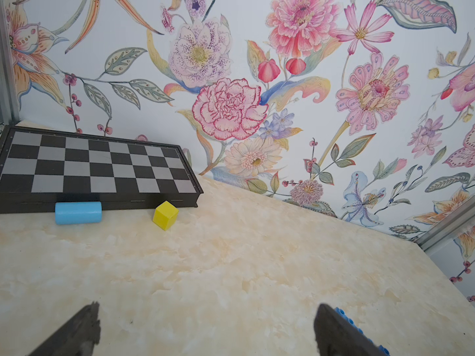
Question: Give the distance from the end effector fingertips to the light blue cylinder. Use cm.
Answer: 28.2 cm

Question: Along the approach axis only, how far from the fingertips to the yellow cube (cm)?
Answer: 24.3 cm

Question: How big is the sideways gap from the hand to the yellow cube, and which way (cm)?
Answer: 6.8 cm left

